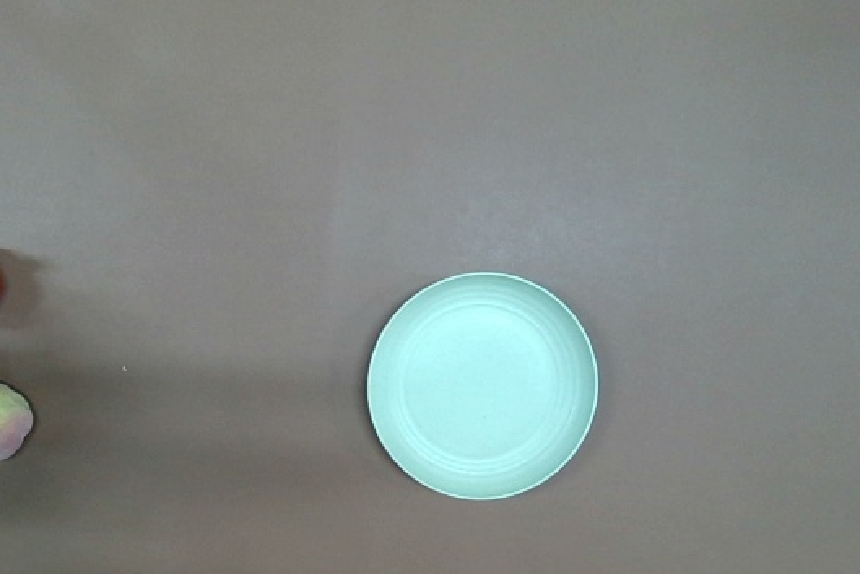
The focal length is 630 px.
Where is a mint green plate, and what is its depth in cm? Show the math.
Pixel: (482, 373)
Edges: (368, 386), (597, 386)
Span in the image = 597 - 368 = 229 px
True span ≈ 22.6 cm
Depth = focal length · true span / span in the image = 630 · 22.6 / 229 = 62.2 cm
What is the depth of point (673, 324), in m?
0.62
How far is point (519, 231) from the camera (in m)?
0.62
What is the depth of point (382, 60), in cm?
60.2
